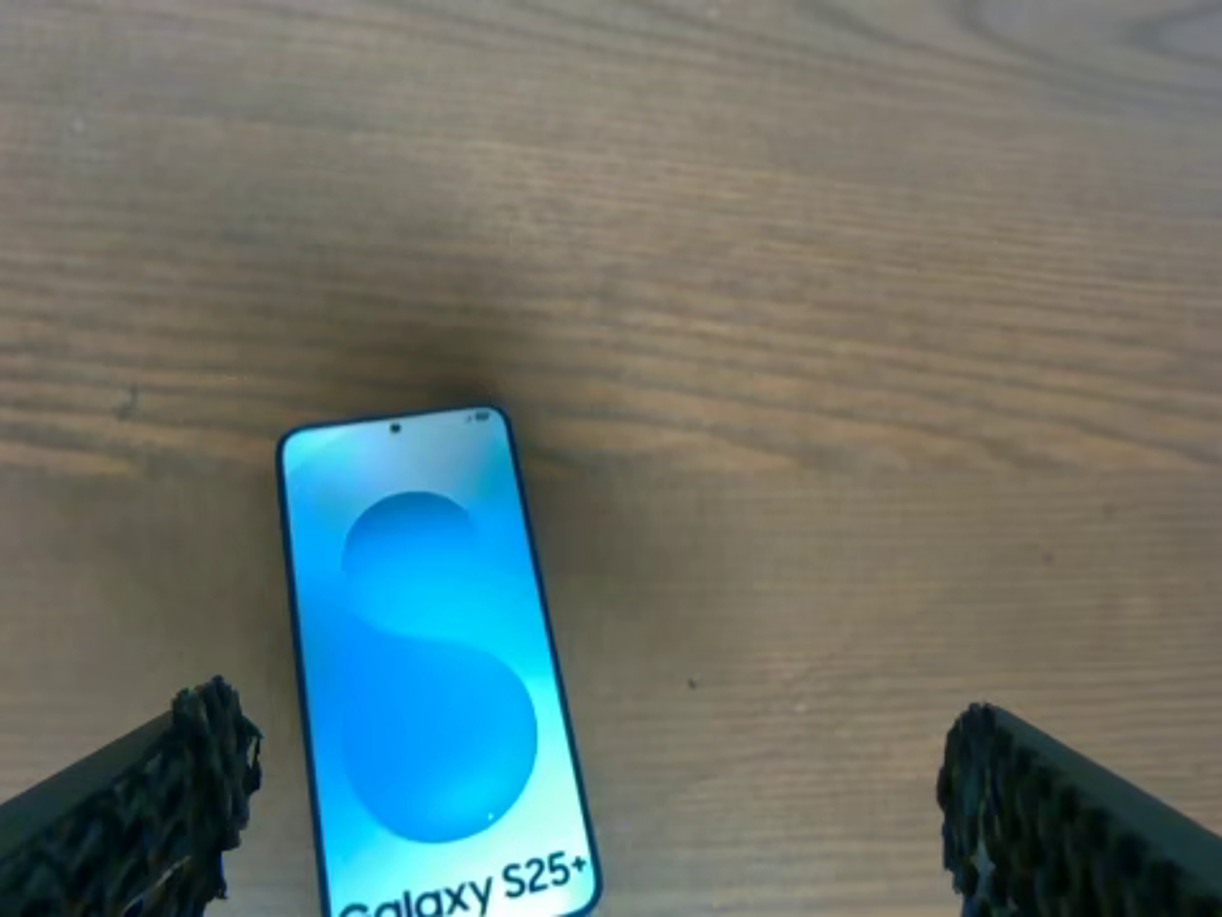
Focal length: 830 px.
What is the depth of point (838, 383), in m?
0.318
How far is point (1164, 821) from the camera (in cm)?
6.8
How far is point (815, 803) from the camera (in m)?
0.258
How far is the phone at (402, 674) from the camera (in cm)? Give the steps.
Real span ≈ 7.5 cm
Opposite edges: (299, 687), (557, 657)
Apparent span = √((557 − 299)² + (687 − 657)²) = 260 px
Depth = focal length × real span ÷ apparent span = 830 × 7.5 ÷ 260 = 23.9 cm
